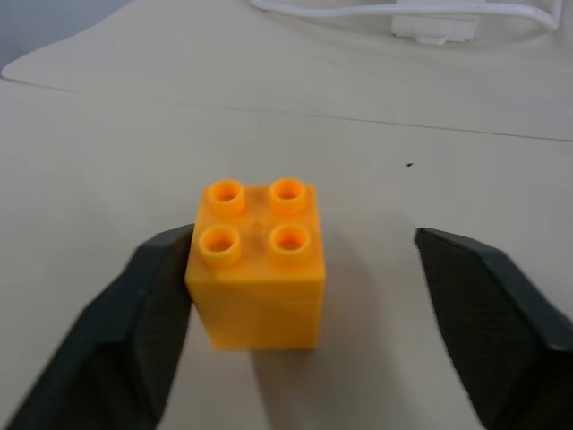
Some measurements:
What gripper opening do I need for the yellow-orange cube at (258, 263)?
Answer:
~31 millimetres
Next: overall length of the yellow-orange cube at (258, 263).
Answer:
~46 millimetres
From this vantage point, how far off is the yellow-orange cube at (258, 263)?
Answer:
~79 millimetres
